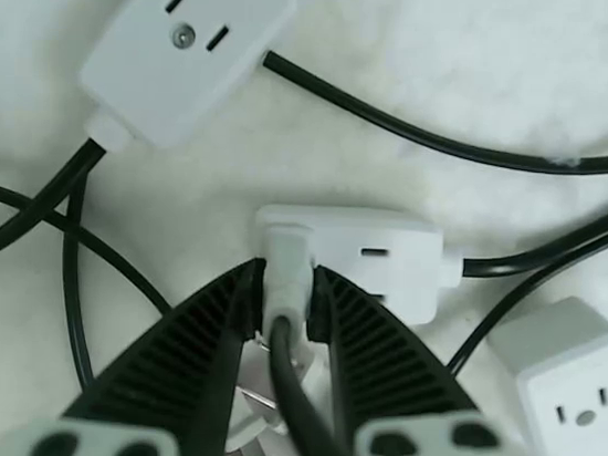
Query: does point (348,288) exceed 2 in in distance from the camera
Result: Yep.
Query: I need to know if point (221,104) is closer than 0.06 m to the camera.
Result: Nope.
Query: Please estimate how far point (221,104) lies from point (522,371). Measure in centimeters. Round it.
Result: 11 cm.
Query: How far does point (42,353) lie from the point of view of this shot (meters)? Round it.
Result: 0.15 m.
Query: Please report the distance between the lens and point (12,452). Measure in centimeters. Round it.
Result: 7 cm.
